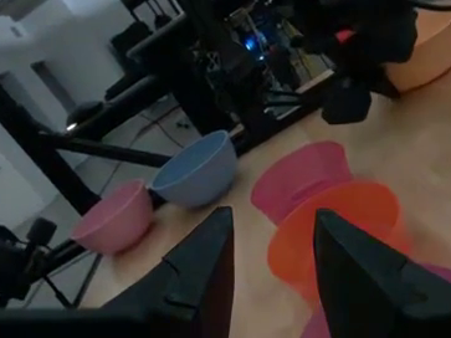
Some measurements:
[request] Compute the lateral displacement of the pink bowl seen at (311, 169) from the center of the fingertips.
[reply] 0.084 m right
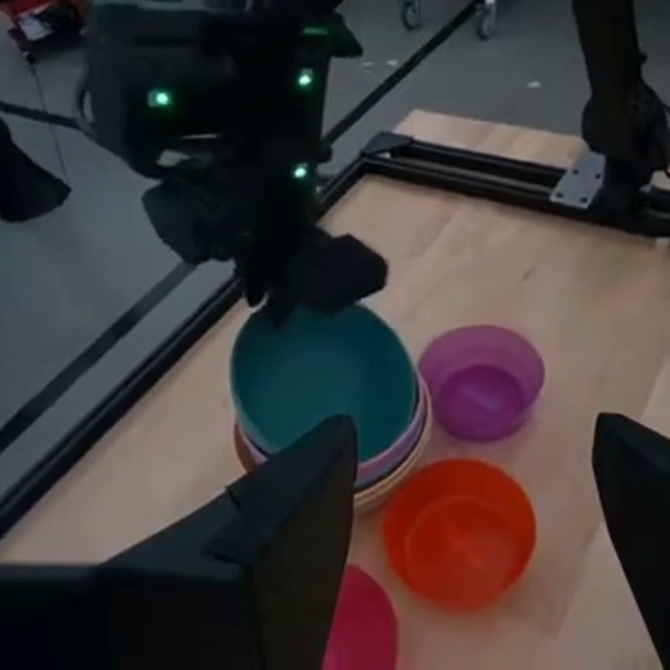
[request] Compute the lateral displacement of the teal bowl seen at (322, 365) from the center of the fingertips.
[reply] 0.096 m left
